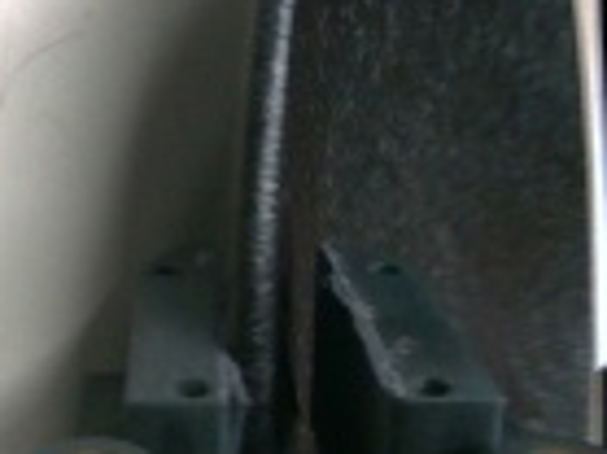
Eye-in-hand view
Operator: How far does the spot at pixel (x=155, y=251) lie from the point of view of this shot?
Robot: 0.114 m
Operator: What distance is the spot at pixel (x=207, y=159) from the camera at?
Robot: 0.114 m
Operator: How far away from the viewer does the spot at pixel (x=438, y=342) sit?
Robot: 0.080 m
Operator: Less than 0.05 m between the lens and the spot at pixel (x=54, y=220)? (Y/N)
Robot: N
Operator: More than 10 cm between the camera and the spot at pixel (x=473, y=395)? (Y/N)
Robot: N
